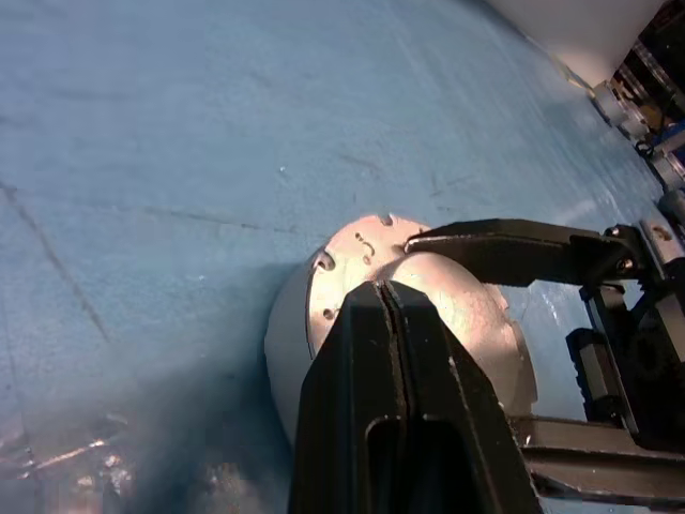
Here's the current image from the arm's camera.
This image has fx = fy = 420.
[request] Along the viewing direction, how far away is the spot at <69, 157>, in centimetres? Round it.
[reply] That's 13 cm.
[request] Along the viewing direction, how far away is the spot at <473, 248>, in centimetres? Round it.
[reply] That's 15 cm.
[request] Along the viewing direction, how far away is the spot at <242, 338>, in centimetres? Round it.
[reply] That's 14 cm.
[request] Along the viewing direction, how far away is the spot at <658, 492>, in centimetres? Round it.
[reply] That's 10 cm.
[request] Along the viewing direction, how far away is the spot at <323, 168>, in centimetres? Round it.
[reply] That's 21 cm.
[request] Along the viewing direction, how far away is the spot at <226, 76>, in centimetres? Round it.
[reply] That's 20 cm.
